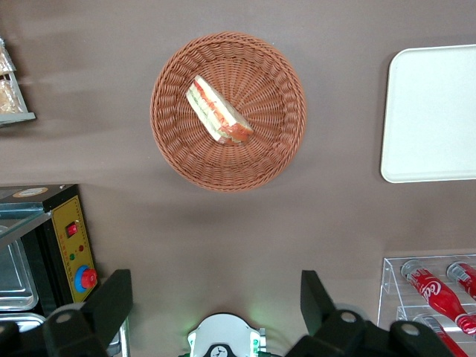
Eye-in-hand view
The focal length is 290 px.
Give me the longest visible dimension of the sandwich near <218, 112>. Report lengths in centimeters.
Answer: 14.4 cm
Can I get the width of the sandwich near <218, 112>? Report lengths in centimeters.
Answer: 5.7 cm
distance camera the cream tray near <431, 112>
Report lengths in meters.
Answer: 0.580 m
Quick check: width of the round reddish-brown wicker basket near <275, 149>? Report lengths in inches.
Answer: 11.4 in
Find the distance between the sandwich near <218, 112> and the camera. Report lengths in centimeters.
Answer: 48.3 cm
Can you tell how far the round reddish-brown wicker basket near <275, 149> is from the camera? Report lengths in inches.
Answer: 23.1 in
